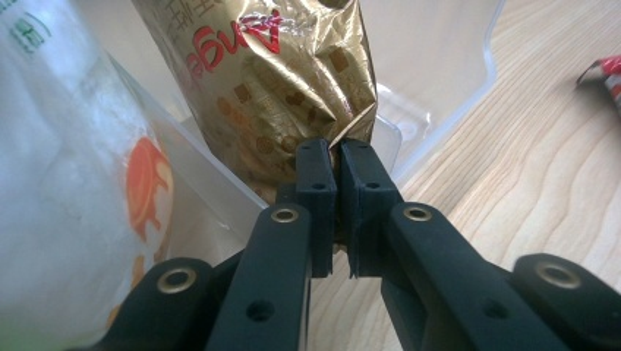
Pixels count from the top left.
<question>Between the gold pouch at pixel x=279, y=81 and the point at x=523, y=262, how far is it in millimeters?</question>
<answer>Approximately 81 millimeters</answer>
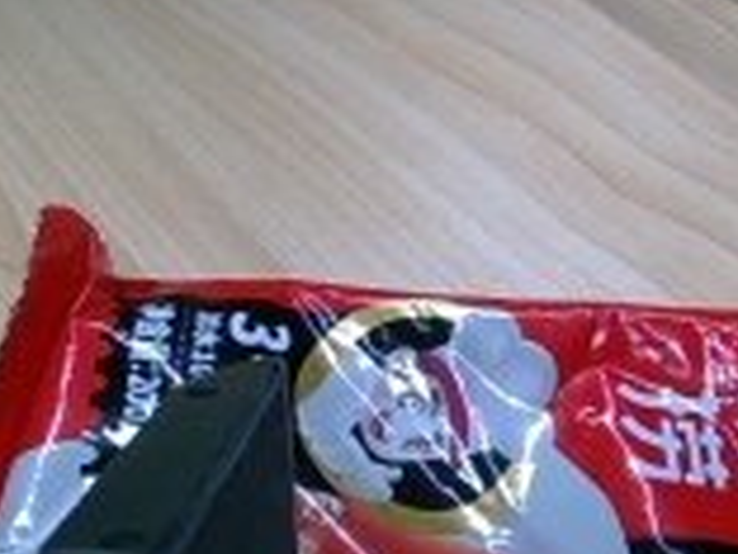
<question>Between the point at x=376, y=11 and the red packet at pixel x=612, y=499, how far is it in millimeters?</question>
<answer>Approximately 150 millimeters</answer>
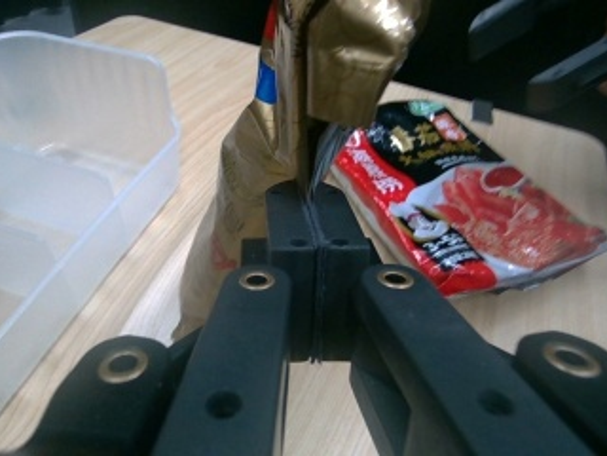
<question>Between the point at x=346, y=179 and the divider at pixel x=2, y=179, how far is it in millimeters?</question>
<answer>Approximately 236 millimeters</answer>
